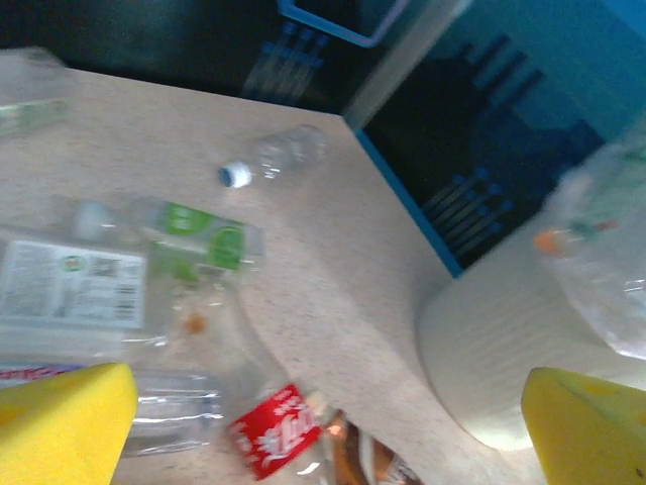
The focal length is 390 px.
Is the point at (275, 183) less than 100 cm away from where the picture was taken? Return a boolean.
True
Find the distance between the red-labelled bottle at (274, 429) and the camera. Answer null if you can't see it.
28.3 cm
